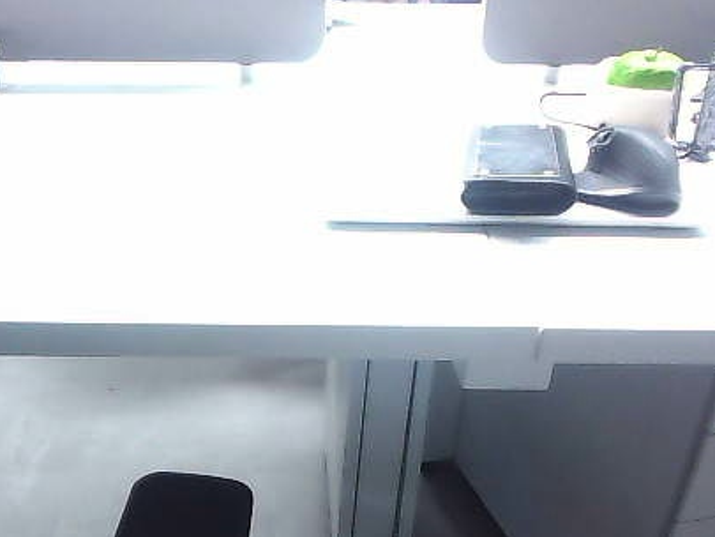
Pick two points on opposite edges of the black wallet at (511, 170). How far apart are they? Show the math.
Physical span ≈ 7.6 cm
Opposite edges: (468, 170), (571, 170)
Span in pixels = 571 - 468 = 103 px
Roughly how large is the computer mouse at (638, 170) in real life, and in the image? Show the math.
Physical span ≈ 7.0 cm
Opposite edges: (589, 159), (678, 180)
Span in pixels = sqrt((678 - 589)^2 + (180 - 159)^2) = 91 px
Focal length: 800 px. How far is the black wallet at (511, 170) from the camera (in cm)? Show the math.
Depth = focal length * physical span / span in pixels = 800 * 7.6 / 103 = 59.0 cm
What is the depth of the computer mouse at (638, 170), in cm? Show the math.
Depth = focal length * physical span / span in pixels = 800 * 7.0 / 91 = 61.5 cm
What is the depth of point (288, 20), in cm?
105.0
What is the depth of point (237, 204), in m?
0.670
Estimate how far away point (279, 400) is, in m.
1.821
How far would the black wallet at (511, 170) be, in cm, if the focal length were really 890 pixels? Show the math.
Depth = focal length * physical span / span in pixels = 890 * 7.6 / 103 = 65.7 cm
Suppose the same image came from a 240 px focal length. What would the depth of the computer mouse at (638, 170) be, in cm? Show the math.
Depth = focal length * physical span / span in pixels = 240 * 7.0 / 91 = 18.5 cm
